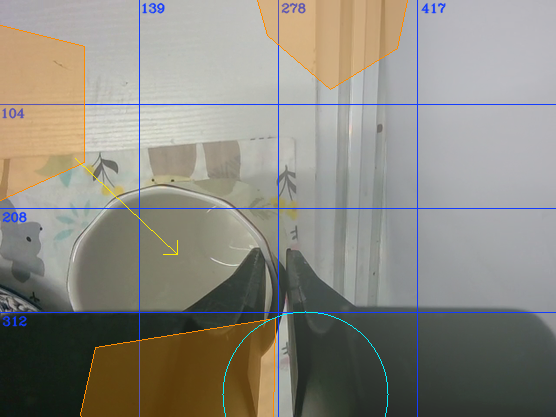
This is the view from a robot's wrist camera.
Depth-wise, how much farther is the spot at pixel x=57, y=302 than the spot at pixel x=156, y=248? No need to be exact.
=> 0.09 metres.
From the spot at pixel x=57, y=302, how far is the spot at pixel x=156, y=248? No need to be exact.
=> 0.15 metres.
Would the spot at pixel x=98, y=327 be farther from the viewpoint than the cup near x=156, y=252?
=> No.
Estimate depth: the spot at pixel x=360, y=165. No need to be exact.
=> 0.26 metres.
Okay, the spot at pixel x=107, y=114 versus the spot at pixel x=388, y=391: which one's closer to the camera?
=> The spot at pixel x=388, y=391.
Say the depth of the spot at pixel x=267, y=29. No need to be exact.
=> 0.23 metres.
